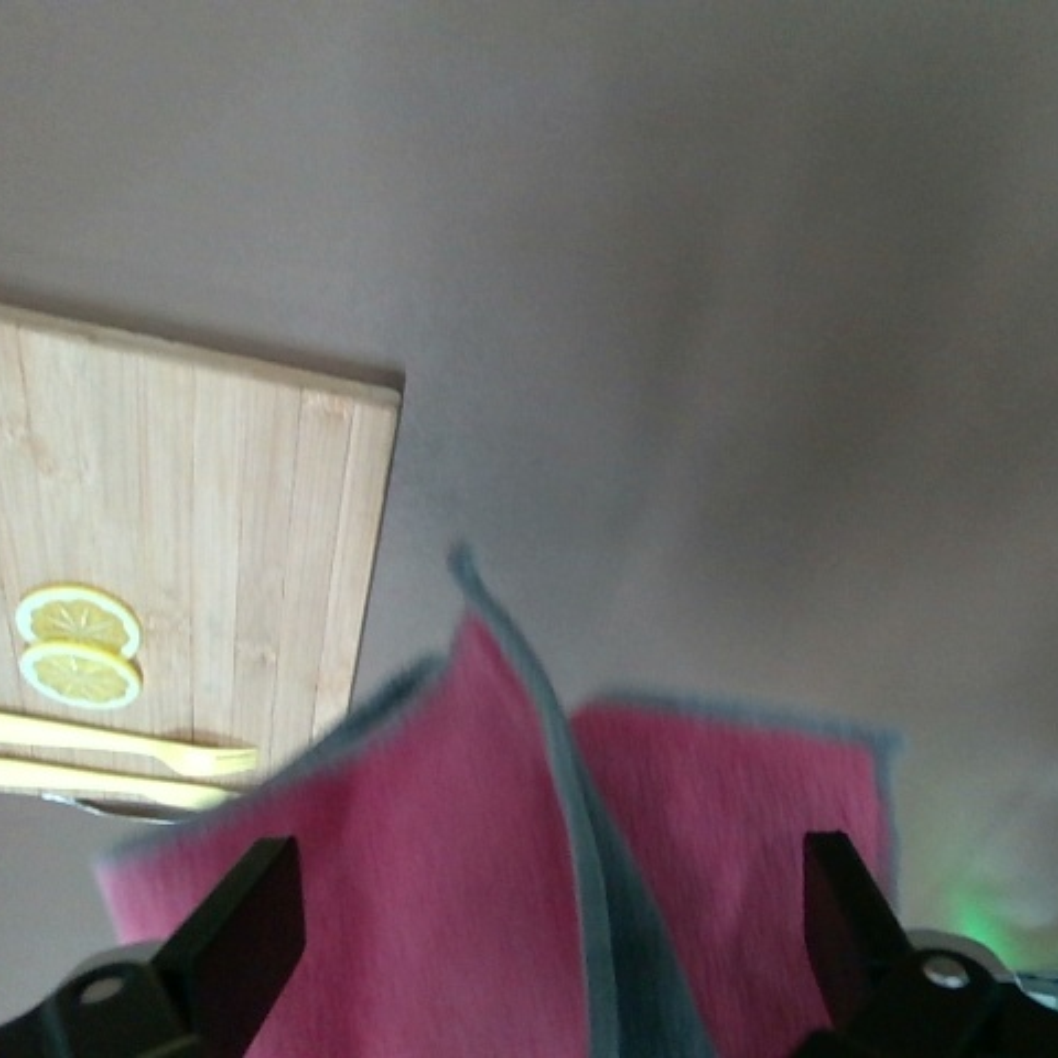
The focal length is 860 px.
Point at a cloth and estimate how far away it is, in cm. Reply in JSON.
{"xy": [534, 882], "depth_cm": 17.1}
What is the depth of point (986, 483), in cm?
42.9
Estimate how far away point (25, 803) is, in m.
0.51
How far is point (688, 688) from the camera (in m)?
0.50
